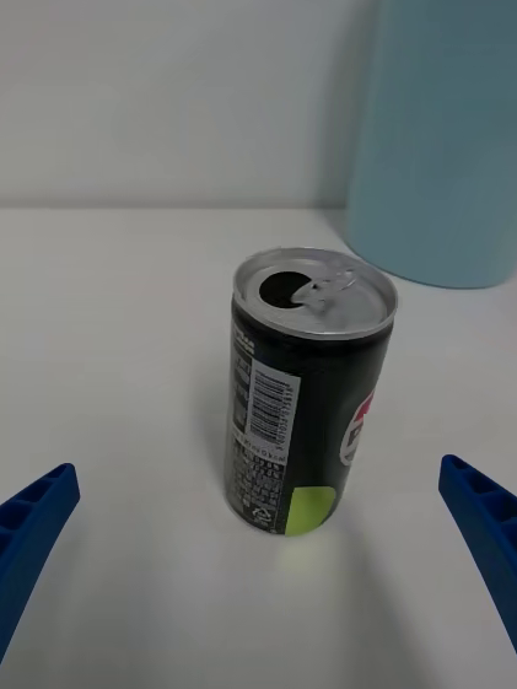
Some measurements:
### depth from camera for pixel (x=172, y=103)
39.7 centimetres.

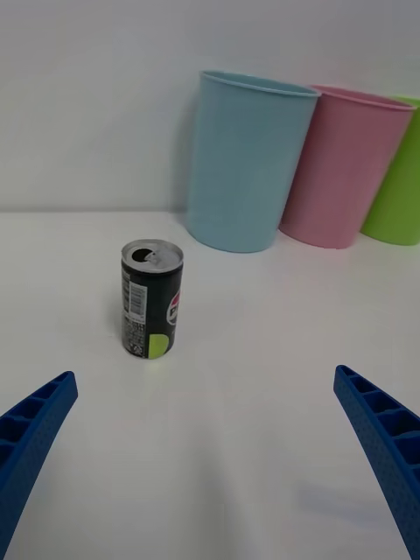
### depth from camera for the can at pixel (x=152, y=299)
28.7 centimetres.

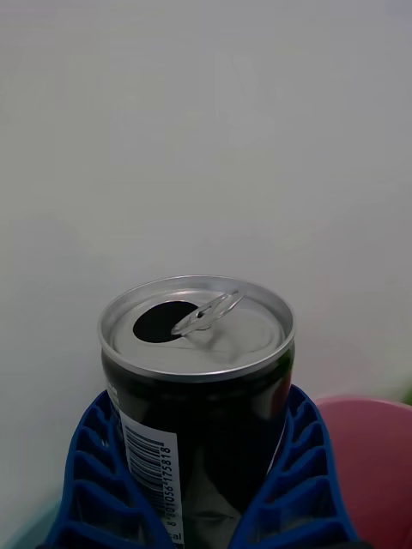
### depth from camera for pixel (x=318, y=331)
24.8 centimetres.

